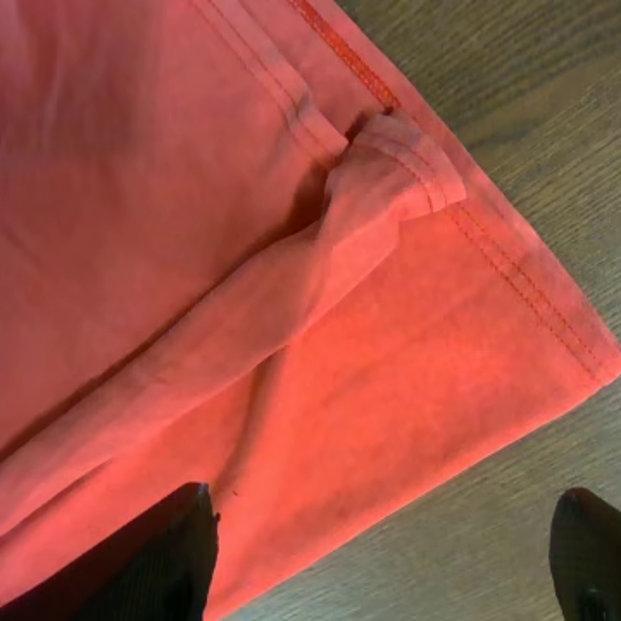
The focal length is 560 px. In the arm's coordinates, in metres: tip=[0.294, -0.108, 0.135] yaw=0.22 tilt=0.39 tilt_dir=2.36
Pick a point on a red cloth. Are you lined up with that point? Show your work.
Red cloth: at (183, 290)
Going straight down, the gripper lands at: (458, 358)
Error right in the picture ≈ -0.125 m
Error up in the picture ≈ 0.026 m
Picture right, in the arm's axes = (cos(yaw), sin(yaw)) = (cos(0.22), sin(0.22)) = (0.976, 0.218)
Picture up, in the arm's axes = (-sin(yaw), cos(yaw)) = (-0.218, 0.976)
Move = error right · picture right + error up · picture up = -0.125 · (0.976, 0.218) + 0.026 · (-0.218, 0.976) = (-0.128, -0.002) m
Goal = tip + move = (0.294, -0.108) + (-0.128, -0.002) = (0.166, -0.110) m
Length of the move = √((-0.128)² + (-0.002)²) = 0.128 m
Lined up (within 0.02 m)? 0.128 ≥ 0.02, so no
